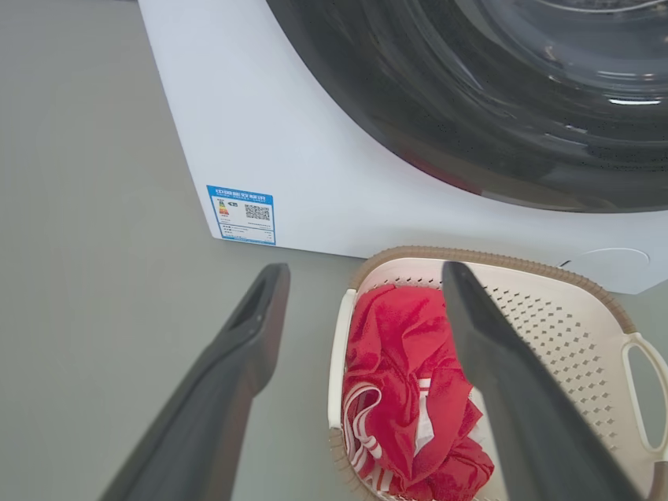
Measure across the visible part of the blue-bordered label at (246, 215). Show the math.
True span ≈ 7.3 cm
Edge pixels: (213, 212), (273, 219)
Apparent span = √((273 - 213)² + (219 - 212)²) = 60 px
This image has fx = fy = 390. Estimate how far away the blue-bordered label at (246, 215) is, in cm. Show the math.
Distance = focal length · true span / apparent span = 390 · 7.3 / 60 = 47.5 cm
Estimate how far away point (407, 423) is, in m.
0.371
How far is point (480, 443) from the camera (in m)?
0.398
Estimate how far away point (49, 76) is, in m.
0.631
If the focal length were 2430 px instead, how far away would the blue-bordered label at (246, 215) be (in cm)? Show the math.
Distance = focal length · true span / apparent span = 2430 · 7.3 / 60 = 295.6 cm
